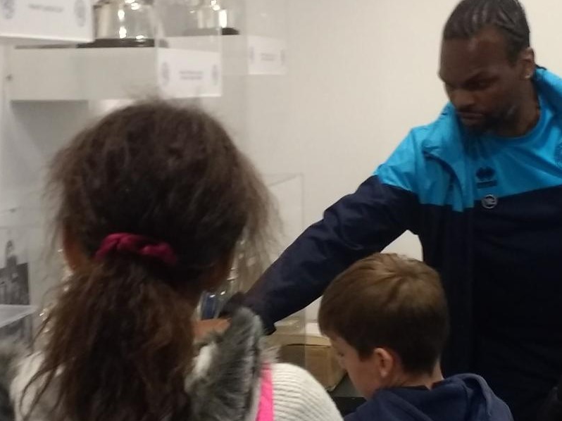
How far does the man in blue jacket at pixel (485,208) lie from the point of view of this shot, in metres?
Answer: Approx. 3.171 m
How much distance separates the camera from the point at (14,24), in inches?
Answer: Approx. 103.8 in
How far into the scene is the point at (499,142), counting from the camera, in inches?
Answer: Approx. 125.2 in
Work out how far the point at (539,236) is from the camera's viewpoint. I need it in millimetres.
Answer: Approx. 3130 mm
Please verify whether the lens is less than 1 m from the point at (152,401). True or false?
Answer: False
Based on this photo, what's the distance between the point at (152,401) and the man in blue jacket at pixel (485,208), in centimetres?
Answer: Approx. 143.5 cm
